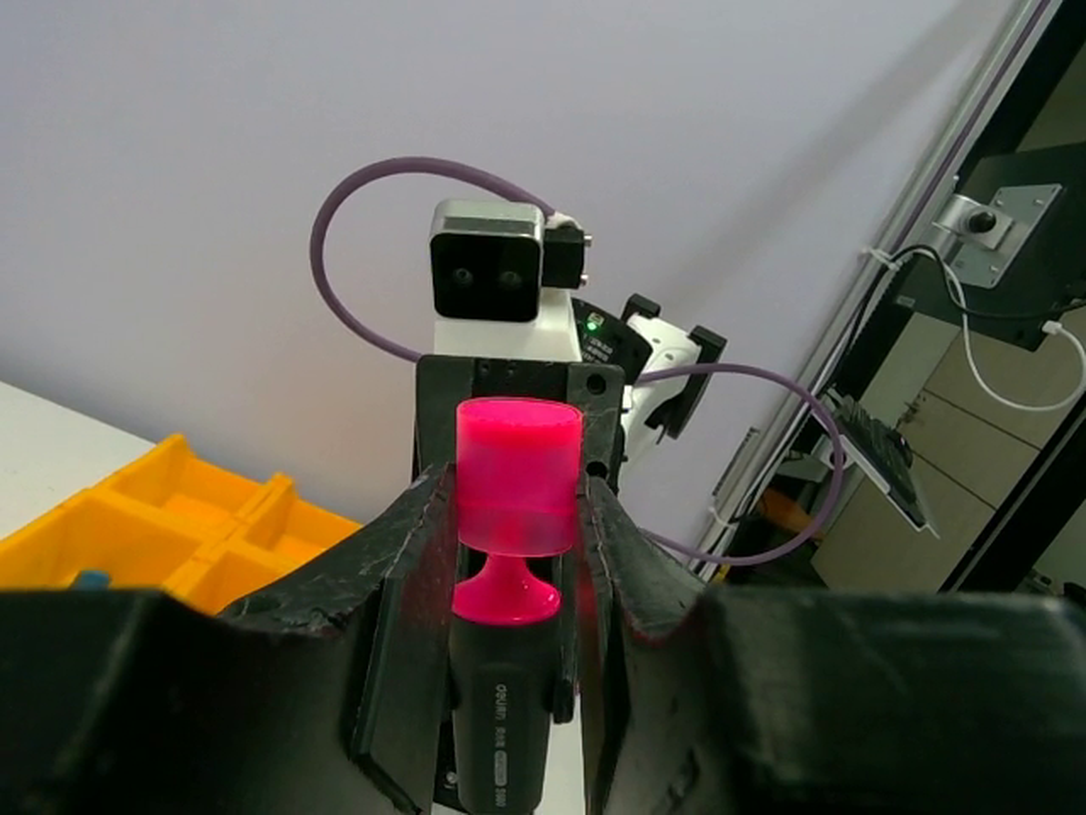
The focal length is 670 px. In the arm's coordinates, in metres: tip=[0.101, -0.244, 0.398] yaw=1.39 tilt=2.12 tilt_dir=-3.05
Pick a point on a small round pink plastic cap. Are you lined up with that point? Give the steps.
Small round pink plastic cap: at (518, 445)
Where the gripper would land if lowered vertically: (515, 488)
Gap right in the image ≈ -0.005 m
Gap up in the image ≈ -0.014 m (measured in the arm's xy plane; from this camera angle, the point appears above the landing spot)
Image right, in the arm's axes = (cos(yaw), sin(yaw)) = (cos(1.39), sin(1.39)) = (0.180, 0.984)
Image up, in the arm's axes = (-sin(yaw), cos(yaw)) = (-0.984, 0.180)
Move = gap right × image right + gap up × image up = -0.005 × (0.180, 0.984) + (-0.014) × (-0.984, 0.180) = (0.013, -0.007) m
Goal = tip + move = (0.101, -0.244) + (0.013, -0.007) = (0.114, -0.251) m
Distance to move = √(0.013² + (-0.007)²) = 0.015 m
Lined up (within 0.02 m)? 0.015 < 0.02, so yes
